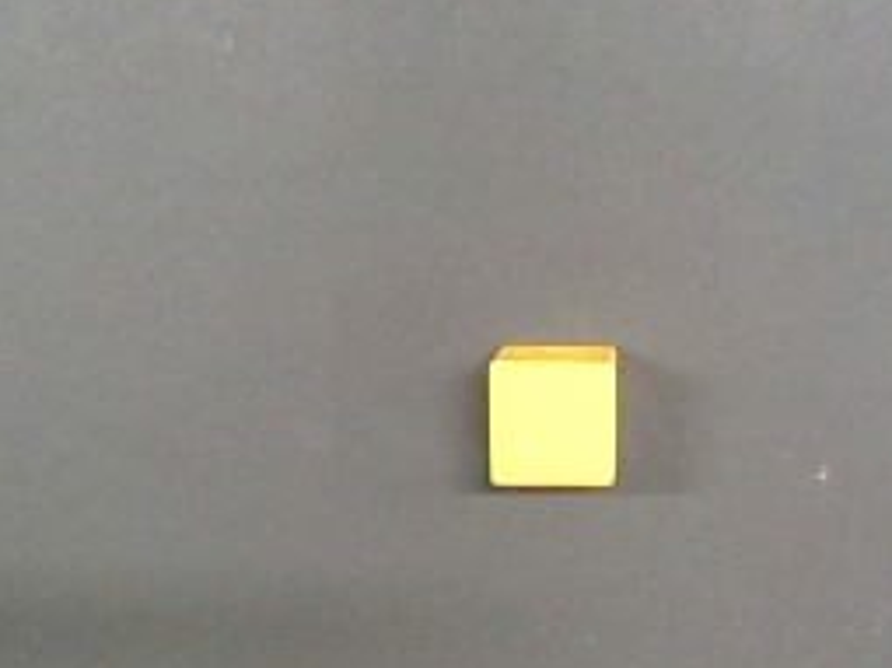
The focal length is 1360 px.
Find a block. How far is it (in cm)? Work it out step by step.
Pixel: (557, 414)
Edges: (554, 344), (554, 487)
Size in the image = 487 - 344 = 143 px
Physical size: about 5.8 cm
Distance = focal length * physical size / size in the image = 1360 * 5.8 / 143 = 55.2 cm
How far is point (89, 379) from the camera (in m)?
0.59
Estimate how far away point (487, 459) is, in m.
0.59
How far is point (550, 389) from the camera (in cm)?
53.5
